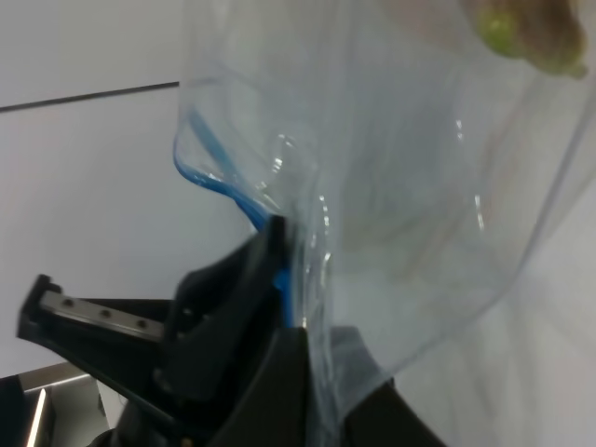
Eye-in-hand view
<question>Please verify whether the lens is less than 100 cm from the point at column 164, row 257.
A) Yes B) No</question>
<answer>A) Yes</answer>
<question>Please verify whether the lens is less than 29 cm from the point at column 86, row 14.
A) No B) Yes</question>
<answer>A) No</answer>
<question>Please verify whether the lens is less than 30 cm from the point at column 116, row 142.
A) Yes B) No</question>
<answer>B) No</answer>
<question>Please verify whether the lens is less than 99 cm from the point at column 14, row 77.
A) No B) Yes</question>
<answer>B) Yes</answer>
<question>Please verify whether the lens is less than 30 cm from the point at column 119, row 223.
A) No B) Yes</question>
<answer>A) No</answer>
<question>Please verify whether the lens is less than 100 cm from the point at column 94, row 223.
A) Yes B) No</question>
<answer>A) Yes</answer>
